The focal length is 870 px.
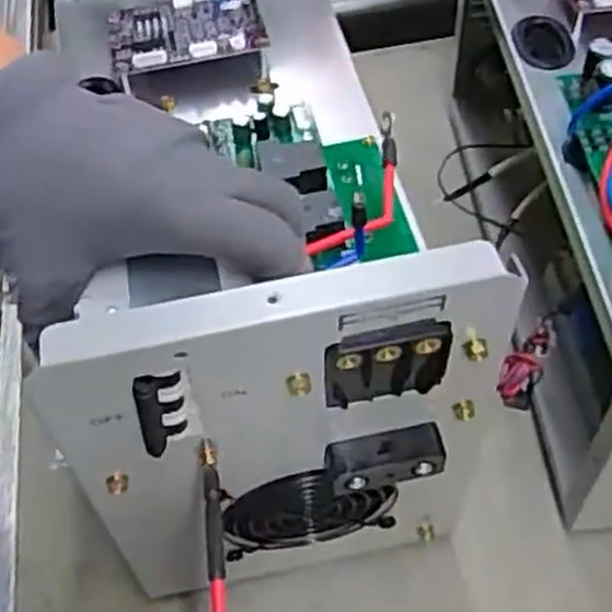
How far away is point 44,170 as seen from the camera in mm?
303

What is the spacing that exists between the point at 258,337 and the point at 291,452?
10.4 cm

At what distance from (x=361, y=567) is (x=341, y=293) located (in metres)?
0.27

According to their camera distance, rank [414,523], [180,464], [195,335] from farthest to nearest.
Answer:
[414,523], [180,464], [195,335]

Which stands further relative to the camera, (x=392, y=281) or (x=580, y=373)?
(x=580, y=373)

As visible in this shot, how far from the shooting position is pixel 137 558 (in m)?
0.47

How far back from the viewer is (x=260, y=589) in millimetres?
516

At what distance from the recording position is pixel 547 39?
0.52 metres

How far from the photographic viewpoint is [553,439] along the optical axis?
0.54 m

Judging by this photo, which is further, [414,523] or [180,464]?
[414,523]

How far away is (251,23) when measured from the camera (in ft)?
1.67

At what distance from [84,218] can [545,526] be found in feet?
1.15

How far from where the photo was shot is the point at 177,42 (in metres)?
0.50

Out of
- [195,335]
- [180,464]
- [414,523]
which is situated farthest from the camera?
[414,523]

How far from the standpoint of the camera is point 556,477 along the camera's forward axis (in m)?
0.53

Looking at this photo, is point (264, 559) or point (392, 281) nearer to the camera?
point (392, 281)

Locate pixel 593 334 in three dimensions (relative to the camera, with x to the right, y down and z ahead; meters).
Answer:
(0.158, 0.014, 0.497)

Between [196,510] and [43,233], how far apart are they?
15.8 centimetres

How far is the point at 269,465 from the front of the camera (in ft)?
1.31

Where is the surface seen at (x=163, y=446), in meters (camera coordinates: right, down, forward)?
(-0.057, 0.054, 0.346)

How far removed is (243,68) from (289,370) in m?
0.24

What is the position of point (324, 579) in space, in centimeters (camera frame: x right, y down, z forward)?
(0.9, 15.5, 52.1)

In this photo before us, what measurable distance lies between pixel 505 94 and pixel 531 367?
10.56 inches
